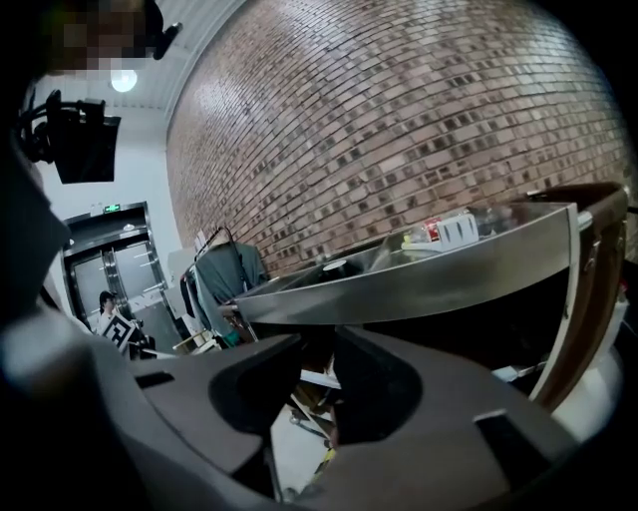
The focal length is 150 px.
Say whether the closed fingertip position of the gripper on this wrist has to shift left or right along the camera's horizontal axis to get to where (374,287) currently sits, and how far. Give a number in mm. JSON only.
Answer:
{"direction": "right", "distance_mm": 84}

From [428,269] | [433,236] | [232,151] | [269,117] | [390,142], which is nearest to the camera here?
[428,269]

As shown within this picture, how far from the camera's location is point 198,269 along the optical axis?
0.771 m

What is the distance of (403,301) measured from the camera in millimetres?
187

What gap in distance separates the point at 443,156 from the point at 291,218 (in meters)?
0.805

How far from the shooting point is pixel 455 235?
0.698 ft

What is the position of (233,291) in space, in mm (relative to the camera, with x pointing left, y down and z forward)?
(558, 253, 886)

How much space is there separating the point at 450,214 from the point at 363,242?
38.2 centimetres

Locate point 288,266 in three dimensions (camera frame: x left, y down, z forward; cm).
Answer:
(20.7, 9.3, 98.2)

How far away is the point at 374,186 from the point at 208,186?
159.3cm

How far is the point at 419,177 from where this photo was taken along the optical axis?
1.678 ft

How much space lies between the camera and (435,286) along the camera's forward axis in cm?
16.2

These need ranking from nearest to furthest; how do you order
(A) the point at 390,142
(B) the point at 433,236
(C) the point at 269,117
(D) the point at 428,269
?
(D) the point at 428,269 < (B) the point at 433,236 < (A) the point at 390,142 < (C) the point at 269,117

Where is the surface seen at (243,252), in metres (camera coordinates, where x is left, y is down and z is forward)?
(0.541, -0.006, 1.006)

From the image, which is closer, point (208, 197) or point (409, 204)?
point (409, 204)

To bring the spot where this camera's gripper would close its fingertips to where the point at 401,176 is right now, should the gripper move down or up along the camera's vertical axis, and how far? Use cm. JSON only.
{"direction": "up", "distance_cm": 37.3}

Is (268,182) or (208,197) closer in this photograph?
(268,182)

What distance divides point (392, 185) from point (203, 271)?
1.116 metres

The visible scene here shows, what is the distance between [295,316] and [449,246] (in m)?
0.334

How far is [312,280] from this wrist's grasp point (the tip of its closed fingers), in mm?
309

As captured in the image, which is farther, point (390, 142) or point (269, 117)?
point (269, 117)

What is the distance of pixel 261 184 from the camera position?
0.916 m

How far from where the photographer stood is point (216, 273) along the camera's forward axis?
0.843 meters

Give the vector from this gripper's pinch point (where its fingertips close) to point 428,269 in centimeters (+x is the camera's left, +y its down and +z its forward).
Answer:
(-14.1, -3.2, 5.7)

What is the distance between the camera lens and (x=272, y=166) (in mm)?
835

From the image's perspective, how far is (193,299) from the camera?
96.3 cm

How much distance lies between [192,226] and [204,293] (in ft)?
5.241
